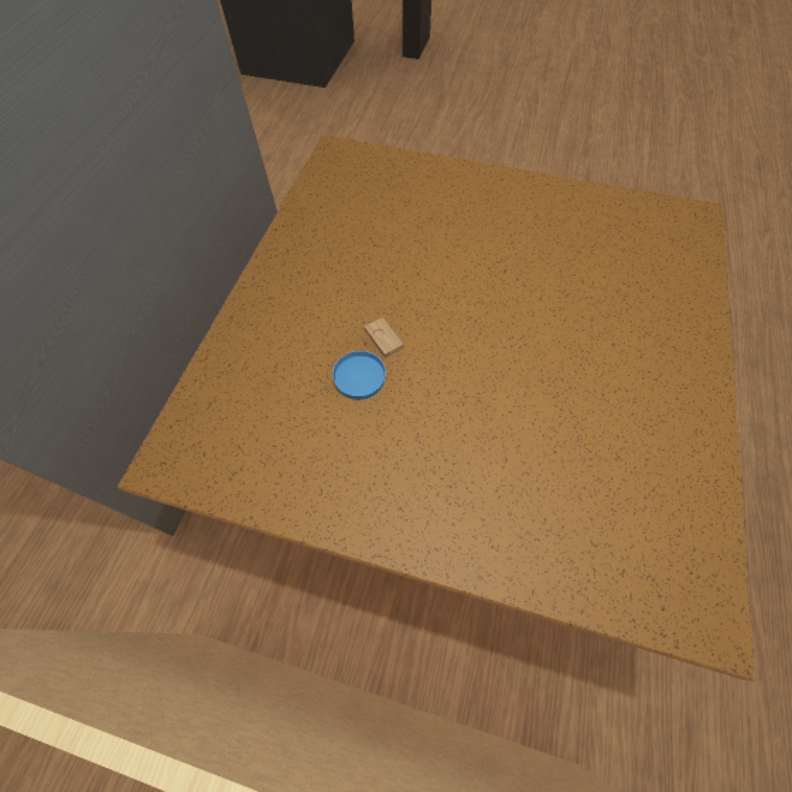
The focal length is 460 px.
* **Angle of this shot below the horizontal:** 62°
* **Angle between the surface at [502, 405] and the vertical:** 90°
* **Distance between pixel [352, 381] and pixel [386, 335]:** 11 centimetres
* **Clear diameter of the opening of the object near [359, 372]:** 9 centimetres
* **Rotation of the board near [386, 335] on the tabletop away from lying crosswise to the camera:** 58°
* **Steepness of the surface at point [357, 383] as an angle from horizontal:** 0°
